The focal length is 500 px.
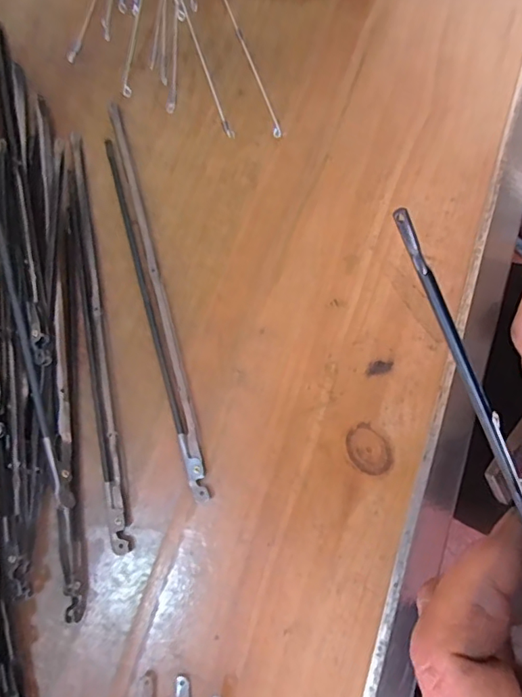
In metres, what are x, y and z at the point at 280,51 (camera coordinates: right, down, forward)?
(0.010, -0.149, 0.252)

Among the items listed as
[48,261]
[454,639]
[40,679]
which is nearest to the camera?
[454,639]

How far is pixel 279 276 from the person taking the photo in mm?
222

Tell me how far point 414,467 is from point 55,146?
219 mm

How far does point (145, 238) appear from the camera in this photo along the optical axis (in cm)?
22.7

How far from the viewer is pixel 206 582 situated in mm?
193

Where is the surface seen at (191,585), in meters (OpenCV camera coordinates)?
(-0.027, 0.091, 0.193)

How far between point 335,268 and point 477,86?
4.76 inches

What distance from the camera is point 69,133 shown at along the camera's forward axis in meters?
0.244

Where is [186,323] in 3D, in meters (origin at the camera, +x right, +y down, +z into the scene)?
(-0.032, -0.011, 0.215)

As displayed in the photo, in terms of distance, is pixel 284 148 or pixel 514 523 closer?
pixel 514 523

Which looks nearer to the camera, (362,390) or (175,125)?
(362,390)

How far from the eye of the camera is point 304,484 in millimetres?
201

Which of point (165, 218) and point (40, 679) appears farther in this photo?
point (165, 218)

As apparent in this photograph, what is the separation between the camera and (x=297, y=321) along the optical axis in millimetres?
218

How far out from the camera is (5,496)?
18.9 centimetres

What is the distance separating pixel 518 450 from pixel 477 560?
0.105ft

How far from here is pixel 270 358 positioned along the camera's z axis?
0.214 metres

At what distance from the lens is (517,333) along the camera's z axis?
0.648ft

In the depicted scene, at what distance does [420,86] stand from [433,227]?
7.6cm

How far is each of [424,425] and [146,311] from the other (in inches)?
4.99

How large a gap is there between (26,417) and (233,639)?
0.384 feet

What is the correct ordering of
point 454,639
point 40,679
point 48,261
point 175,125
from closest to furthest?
point 454,639 → point 40,679 → point 48,261 → point 175,125
